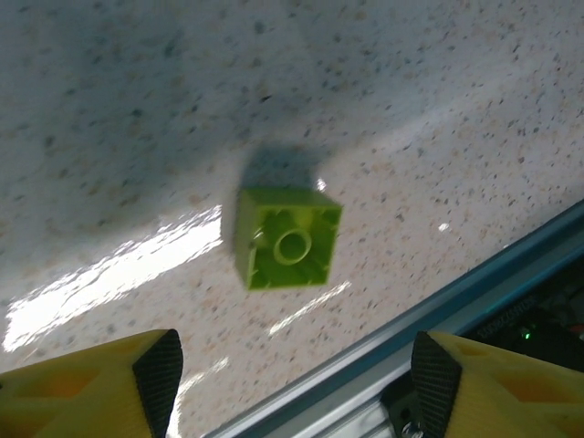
What distance is there between the green lego at x=287, y=237 and pixel x=103, y=68?
(A) 13.3 centimeters
(B) 7.6 centimeters
Answer: B
Does the camera see pixel x=103, y=68 from a shorter distance than the green lego at x=287, y=237?
(A) No
(B) Yes
Answer: B
So how far away from us is pixel x=26, y=210 in this picture?
(A) 47.7 centimeters
(B) 10.7 centimeters
(C) 22.6 centimeters
Answer: B
From where this photo was taken, how far away is pixel x=465, y=238?
(A) 3.7 centimeters
(B) 18.9 centimeters
(C) 10.9 centimeters
(D) 6.3 centimeters
Answer: B
Which is nearer to the camera, would you say: pixel x=331, y=119 or pixel x=359, y=225?
(A) pixel x=359, y=225
(B) pixel x=331, y=119
Answer: B
Looking at this photo, would you say pixel x=395, y=249 is nearer to the camera than pixel x=394, y=81?
(A) No
(B) Yes
Answer: A
